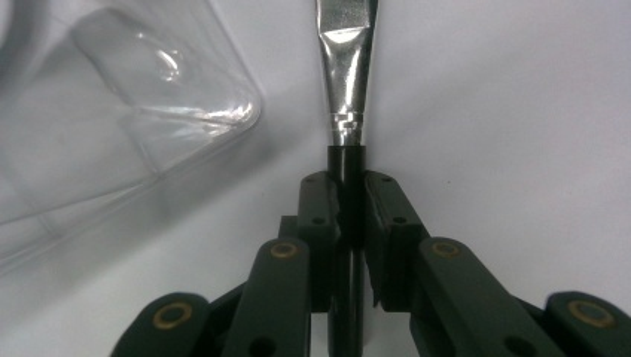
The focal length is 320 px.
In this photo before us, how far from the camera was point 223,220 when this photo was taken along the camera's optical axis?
108mm

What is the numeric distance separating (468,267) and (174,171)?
89 millimetres

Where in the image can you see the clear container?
(112, 112)

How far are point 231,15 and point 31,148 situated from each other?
7.8 centimetres

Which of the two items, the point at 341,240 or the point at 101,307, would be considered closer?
the point at 341,240

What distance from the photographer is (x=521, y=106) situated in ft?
0.337

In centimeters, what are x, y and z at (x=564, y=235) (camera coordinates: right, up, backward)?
(8.4, -1.9, -10.9)

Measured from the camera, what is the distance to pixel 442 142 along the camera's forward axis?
10.4 centimetres

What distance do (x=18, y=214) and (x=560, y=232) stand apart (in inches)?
7.19

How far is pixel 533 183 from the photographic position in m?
0.106

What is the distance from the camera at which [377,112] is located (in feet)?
0.337

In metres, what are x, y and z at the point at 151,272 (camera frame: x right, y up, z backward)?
(-0.057, -0.032, -0.111)

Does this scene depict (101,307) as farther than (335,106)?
Yes

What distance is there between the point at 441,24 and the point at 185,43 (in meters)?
0.079

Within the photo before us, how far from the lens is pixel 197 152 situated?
104mm

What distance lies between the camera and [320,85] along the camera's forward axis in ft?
0.326

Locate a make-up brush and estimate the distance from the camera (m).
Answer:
(346,82), 0.086 m

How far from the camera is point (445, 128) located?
0.104 meters

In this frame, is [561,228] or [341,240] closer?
[341,240]
